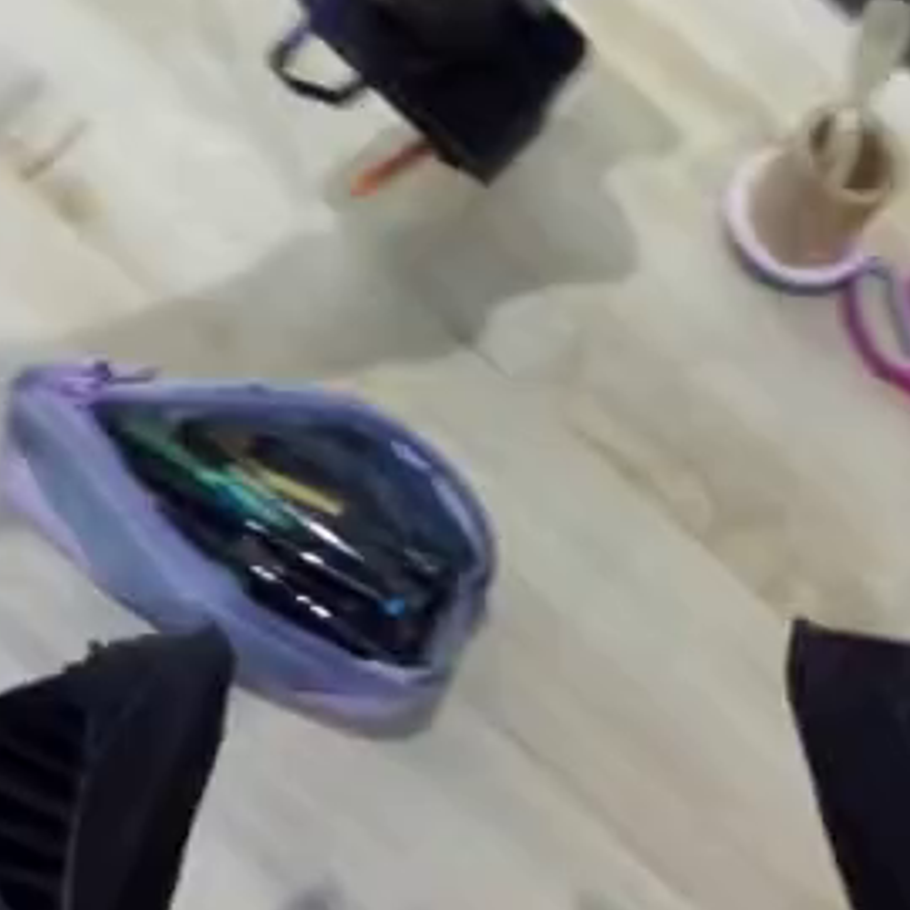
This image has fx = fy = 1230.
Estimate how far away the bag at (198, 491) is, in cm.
49.3
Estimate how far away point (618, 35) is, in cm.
67.5
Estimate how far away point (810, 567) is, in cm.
60.6
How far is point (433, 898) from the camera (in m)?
0.527
